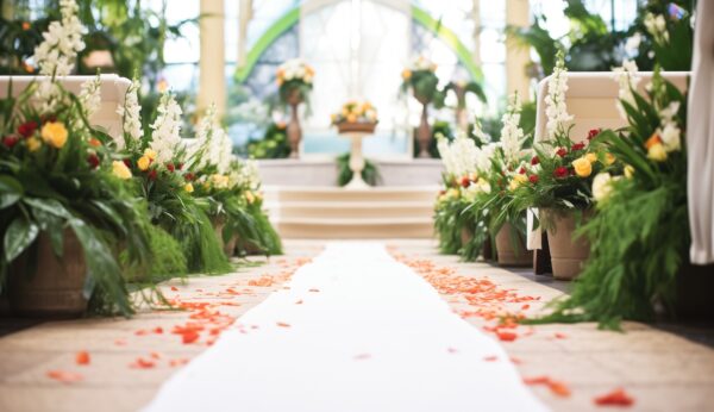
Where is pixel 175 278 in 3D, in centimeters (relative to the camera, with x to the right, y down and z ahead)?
(-92, 36, 414)

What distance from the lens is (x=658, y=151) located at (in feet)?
7.68

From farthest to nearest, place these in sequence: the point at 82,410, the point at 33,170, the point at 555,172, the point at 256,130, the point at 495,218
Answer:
1. the point at 256,130
2. the point at 495,218
3. the point at 555,172
4. the point at 33,170
5. the point at 82,410

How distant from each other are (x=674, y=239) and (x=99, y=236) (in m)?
1.63

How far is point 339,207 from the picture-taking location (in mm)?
10047

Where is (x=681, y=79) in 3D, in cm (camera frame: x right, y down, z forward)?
(111, -43, 280)

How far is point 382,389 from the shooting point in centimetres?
163

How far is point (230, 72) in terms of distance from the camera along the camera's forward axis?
15.7 meters

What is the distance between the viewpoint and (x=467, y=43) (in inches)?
622

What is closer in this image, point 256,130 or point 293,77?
point 293,77

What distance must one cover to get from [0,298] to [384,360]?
1316 mm

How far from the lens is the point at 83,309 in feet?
8.55

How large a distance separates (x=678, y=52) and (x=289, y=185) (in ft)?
31.0

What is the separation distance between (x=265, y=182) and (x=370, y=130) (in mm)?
1818

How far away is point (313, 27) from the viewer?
1370 centimetres

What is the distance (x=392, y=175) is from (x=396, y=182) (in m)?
0.14

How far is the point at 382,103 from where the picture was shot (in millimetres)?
13094

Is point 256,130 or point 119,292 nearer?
point 119,292

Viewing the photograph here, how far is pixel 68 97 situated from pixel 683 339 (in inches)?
79.1

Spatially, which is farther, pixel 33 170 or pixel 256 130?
pixel 256 130

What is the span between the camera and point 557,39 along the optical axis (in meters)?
7.92

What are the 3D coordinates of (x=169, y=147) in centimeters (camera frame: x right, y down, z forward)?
(-86, -27, 377)

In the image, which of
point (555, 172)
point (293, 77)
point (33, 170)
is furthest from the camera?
point (293, 77)
